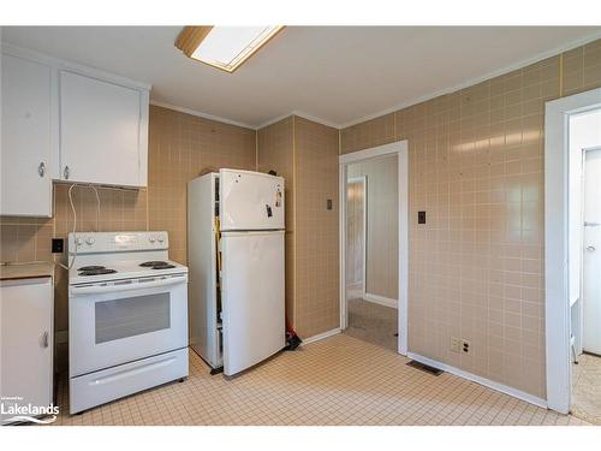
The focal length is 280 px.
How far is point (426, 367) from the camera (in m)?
2.307
